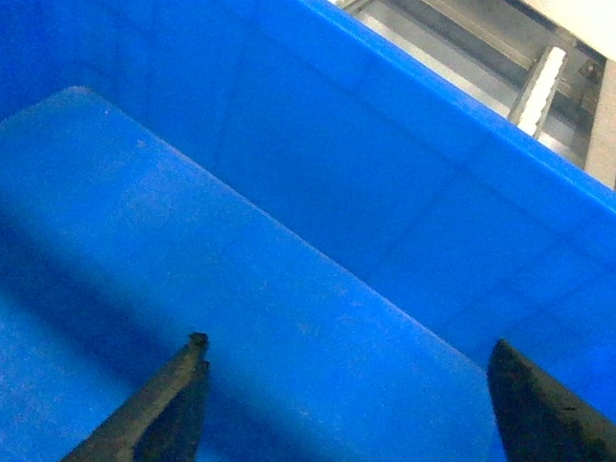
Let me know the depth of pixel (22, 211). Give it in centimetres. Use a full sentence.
The distance between the camera and pixel (22, 211) comes out to 30.1 centimetres.
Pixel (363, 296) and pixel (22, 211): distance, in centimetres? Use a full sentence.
Pixel (363, 296) and pixel (22, 211) sit about 23.1 centimetres from each other.
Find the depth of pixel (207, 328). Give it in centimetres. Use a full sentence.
The camera is separated from pixel (207, 328) by 30.0 centimetres.
